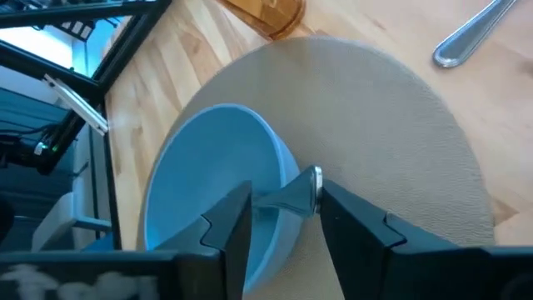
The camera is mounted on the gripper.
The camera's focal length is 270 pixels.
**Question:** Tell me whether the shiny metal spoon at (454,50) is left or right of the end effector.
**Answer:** I'm going with right.

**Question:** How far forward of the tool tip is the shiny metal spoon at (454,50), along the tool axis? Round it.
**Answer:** The shiny metal spoon at (454,50) is 11 cm ahead.

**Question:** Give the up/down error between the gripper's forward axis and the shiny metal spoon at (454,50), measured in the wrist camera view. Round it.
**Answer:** Around 5 cm up, I think.

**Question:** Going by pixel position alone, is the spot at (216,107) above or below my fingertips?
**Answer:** The spot at (216,107) appears above the fingertips in the picture.

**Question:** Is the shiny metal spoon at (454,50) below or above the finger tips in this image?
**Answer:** In the image, the shiny metal spoon at (454,50) is above the finger tips.

